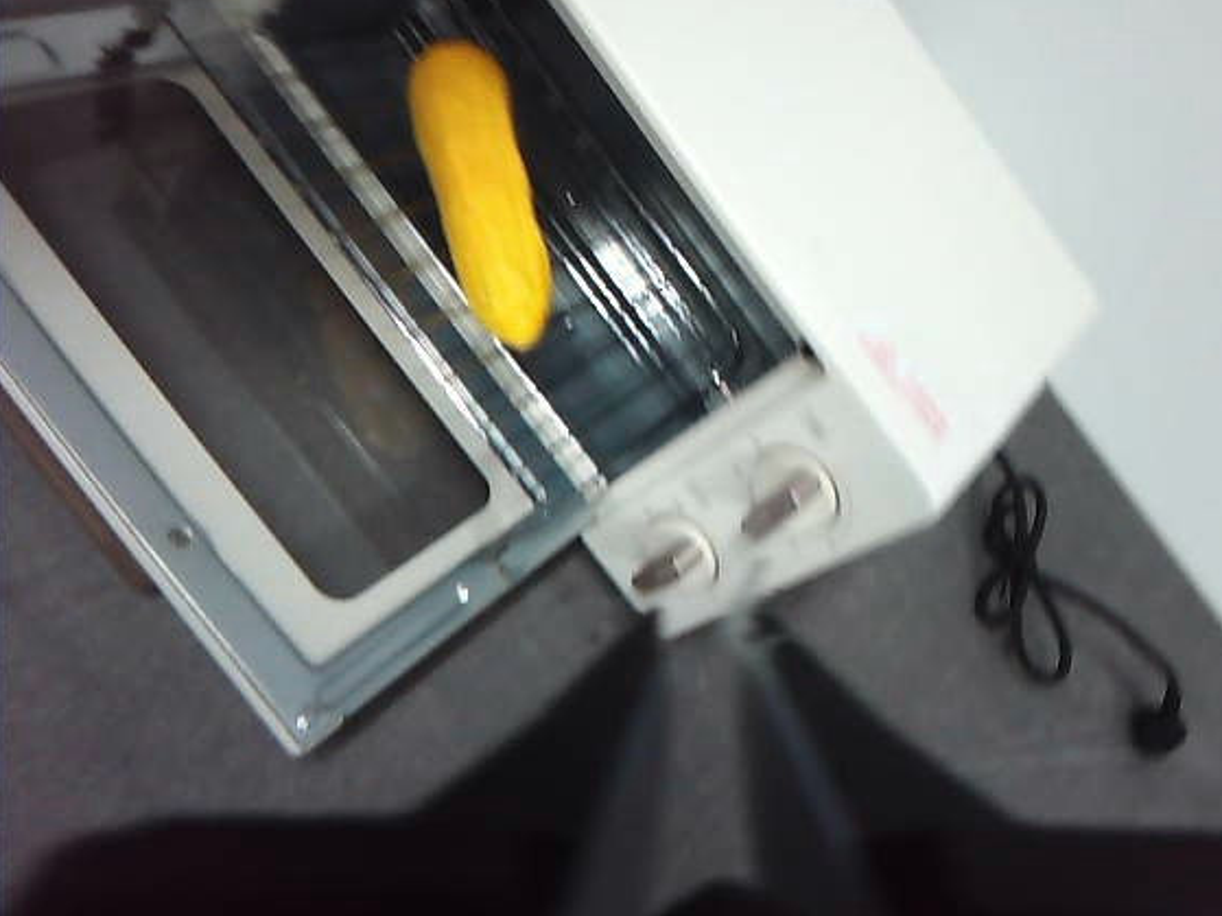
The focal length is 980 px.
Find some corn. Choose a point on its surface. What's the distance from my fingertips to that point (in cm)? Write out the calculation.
Where the fingertips would meet: pixel (711, 633), depth ≈ 13.4 cm
Corn: pixel (482, 189), depth ≈ 39.3 cm
Forward = object depth - fingertip depth = 39.3 - 13.4 = 25.9 cm
Right of the fingertips ≈ -9.2 cm
Down from the fingertips ≈ -12.7 cm
Total distance = √(forward² + right² + down²) = √(25.9² + (-9.2)² + (-12.7)²) = 30.3 cm
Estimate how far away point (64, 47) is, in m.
0.422
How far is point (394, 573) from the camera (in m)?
0.389
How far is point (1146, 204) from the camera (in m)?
0.733
